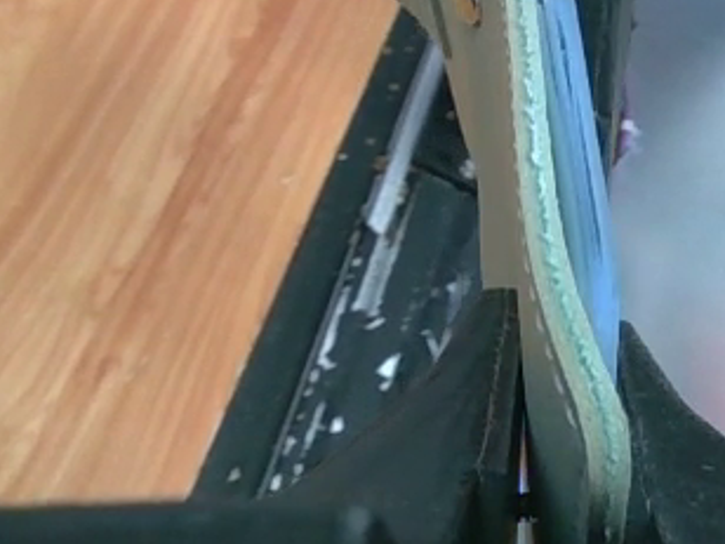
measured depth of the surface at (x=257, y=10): 61.8 centimeters
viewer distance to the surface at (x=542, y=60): 11.3 centimeters
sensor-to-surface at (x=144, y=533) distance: 3.6 centimeters
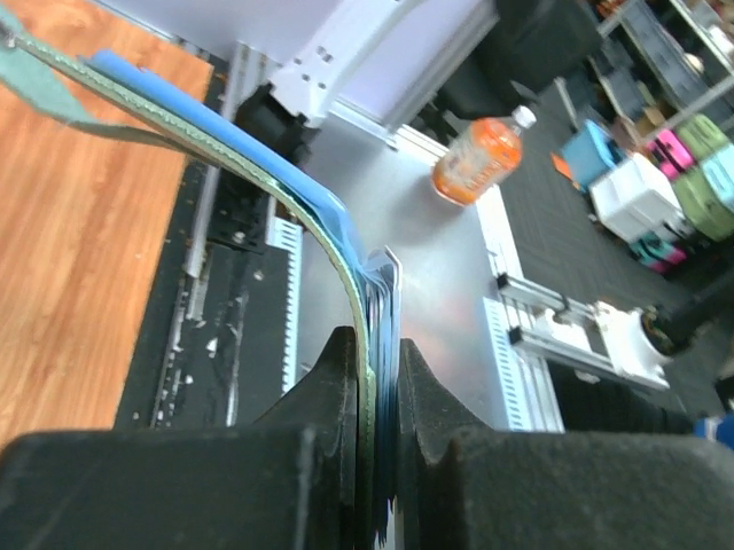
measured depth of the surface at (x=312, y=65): 50.1 centimeters
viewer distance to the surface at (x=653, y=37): 429.7 centimeters
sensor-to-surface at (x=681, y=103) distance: 396.1 centimeters
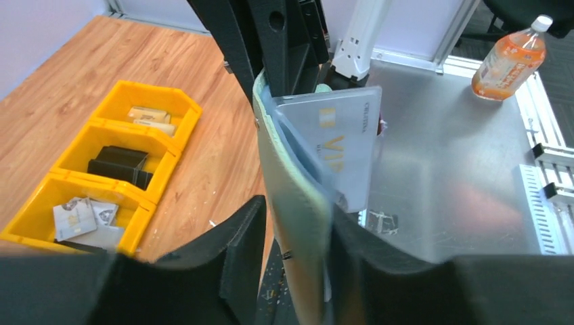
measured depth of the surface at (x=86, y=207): 51.4 centimeters
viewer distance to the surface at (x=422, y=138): 68.4 centimeters
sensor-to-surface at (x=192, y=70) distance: 76.7 centimeters
